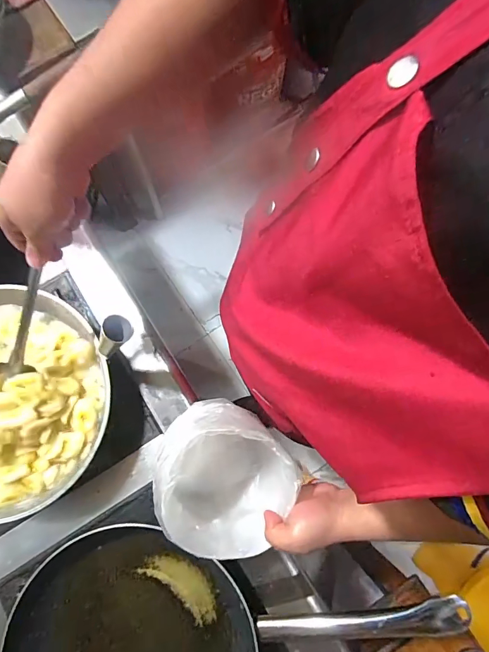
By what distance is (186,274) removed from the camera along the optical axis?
56.30 inches

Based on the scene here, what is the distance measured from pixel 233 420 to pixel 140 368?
0.731 ft

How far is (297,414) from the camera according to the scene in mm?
321

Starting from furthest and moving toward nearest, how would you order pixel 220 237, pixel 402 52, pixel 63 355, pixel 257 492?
pixel 220 237 → pixel 63 355 → pixel 257 492 → pixel 402 52

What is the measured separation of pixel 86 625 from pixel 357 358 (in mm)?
541

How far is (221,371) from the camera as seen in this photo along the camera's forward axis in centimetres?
136.8

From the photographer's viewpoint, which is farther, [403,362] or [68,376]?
[68,376]

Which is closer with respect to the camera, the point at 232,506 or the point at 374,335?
the point at 374,335

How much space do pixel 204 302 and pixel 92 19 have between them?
0.841 metres

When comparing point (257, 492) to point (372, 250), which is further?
point (257, 492)

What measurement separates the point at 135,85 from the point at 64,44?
0.623 m

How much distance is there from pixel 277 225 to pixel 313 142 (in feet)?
0.214

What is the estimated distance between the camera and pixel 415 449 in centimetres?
22.5

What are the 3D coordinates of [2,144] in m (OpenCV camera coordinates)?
(-0.292, -0.217, 0.449)

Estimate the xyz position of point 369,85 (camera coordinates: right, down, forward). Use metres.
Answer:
(0.064, -0.124, 0.206)

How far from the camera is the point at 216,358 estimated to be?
137.4 centimetres

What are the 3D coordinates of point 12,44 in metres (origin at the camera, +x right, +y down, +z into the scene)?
(-0.430, -0.515, 0.695)

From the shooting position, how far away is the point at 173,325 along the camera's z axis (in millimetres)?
1416

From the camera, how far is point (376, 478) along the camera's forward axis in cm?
25.7

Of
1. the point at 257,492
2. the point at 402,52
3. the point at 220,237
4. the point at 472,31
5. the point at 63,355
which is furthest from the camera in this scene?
the point at 220,237

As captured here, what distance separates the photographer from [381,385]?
0.230 meters

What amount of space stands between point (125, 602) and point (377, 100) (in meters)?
0.633

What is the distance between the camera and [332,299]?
245 millimetres
